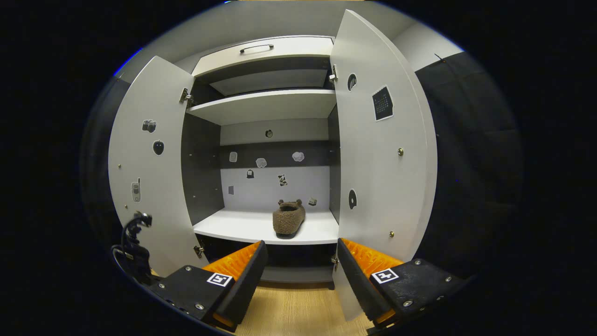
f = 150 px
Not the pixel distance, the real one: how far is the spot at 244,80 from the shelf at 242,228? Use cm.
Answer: 65.2
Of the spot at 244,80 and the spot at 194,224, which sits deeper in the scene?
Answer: spot at 244,80
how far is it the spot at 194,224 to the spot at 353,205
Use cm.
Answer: 53.1
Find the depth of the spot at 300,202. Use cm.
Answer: 53.2
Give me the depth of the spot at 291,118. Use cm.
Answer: 62.0
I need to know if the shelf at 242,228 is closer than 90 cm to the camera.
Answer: yes
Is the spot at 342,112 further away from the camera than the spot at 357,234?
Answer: yes
